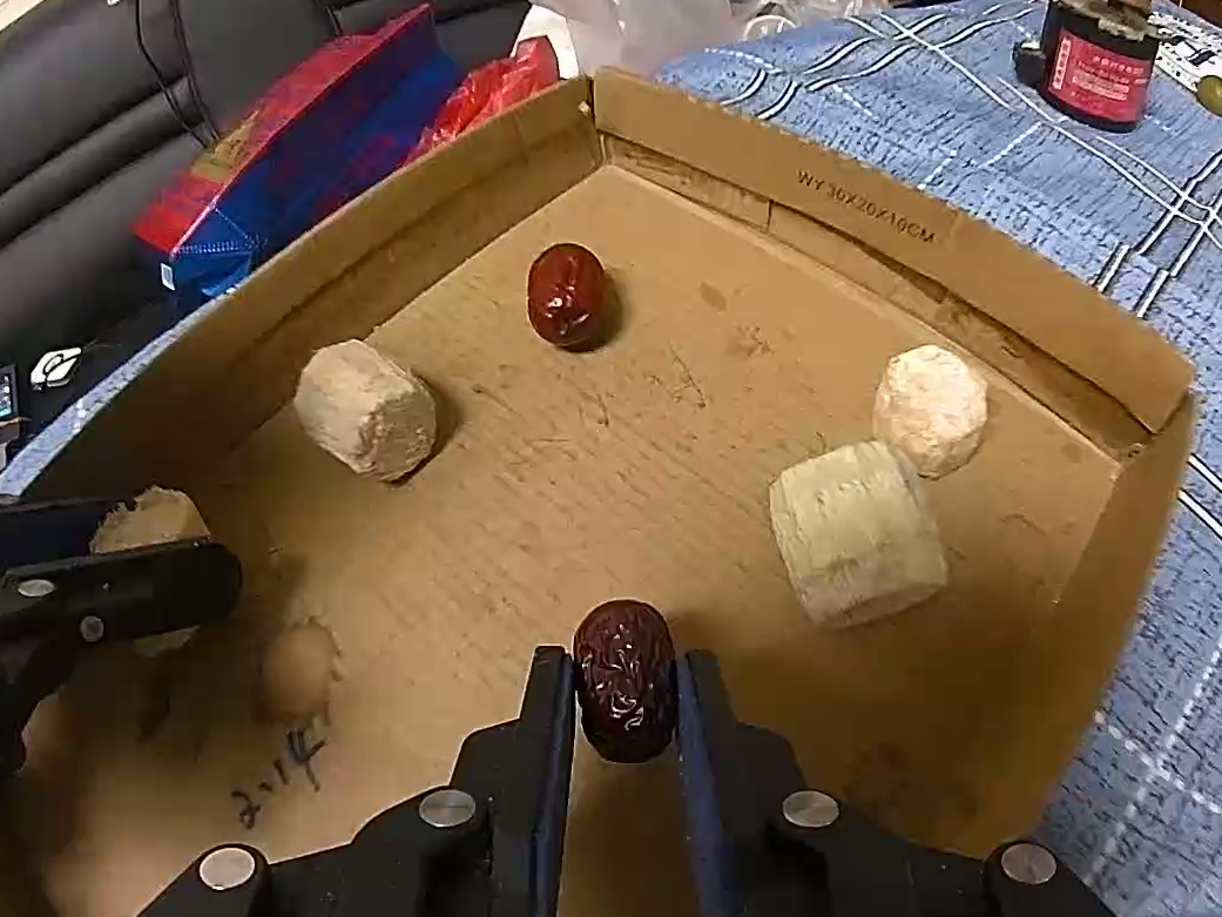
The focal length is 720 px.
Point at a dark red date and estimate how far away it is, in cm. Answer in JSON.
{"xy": [622, 644], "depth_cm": 11.7}
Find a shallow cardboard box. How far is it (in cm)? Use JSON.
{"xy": [772, 267], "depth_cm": 20.3}
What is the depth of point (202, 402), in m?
0.174
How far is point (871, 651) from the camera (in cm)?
14.2
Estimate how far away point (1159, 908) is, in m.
0.101
